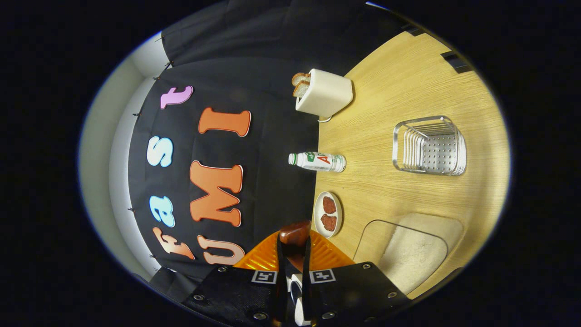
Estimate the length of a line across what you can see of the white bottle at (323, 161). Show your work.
Physical size ~ 19.1 cm
Opposite edges: (288, 158), (346, 164)
Size in the image = sqrt((346 - 288)**2 + (164 - 158)**2) = 58 px
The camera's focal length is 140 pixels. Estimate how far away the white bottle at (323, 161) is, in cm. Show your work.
Depth = focal length * physical size / size in the image = 140 * 19.1 / 58 = 46.1 cm
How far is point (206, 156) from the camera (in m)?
0.649
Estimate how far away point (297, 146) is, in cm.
76.1
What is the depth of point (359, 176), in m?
0.409
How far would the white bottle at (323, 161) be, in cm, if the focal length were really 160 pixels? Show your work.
Depth = focal length * physical size / size in the image = 160 * 19.1 / 58 = 52.7 cm
